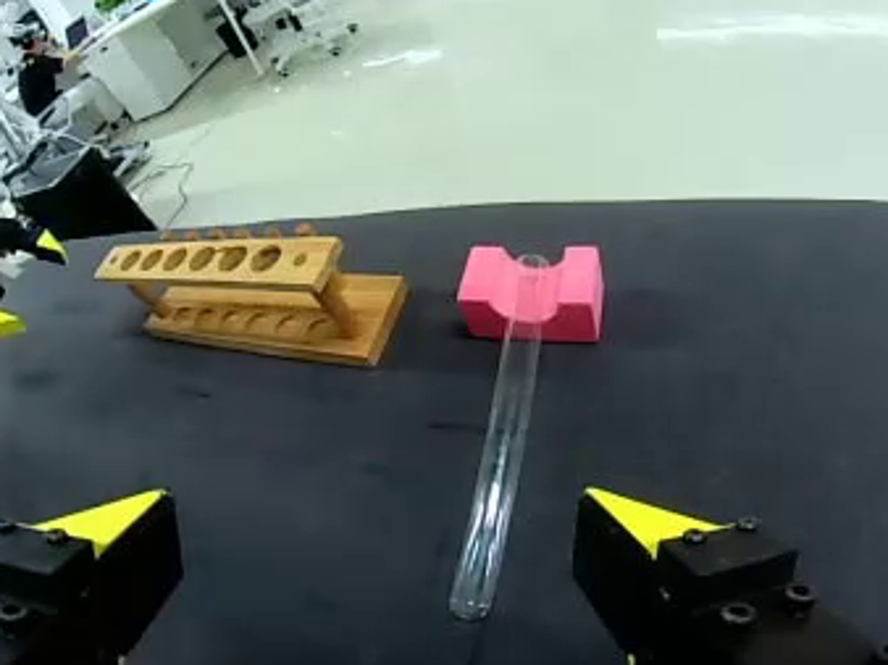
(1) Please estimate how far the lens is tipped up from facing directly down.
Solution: Approximately 40 degrees
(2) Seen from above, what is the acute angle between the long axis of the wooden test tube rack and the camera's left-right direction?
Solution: Approximately 13 degrees
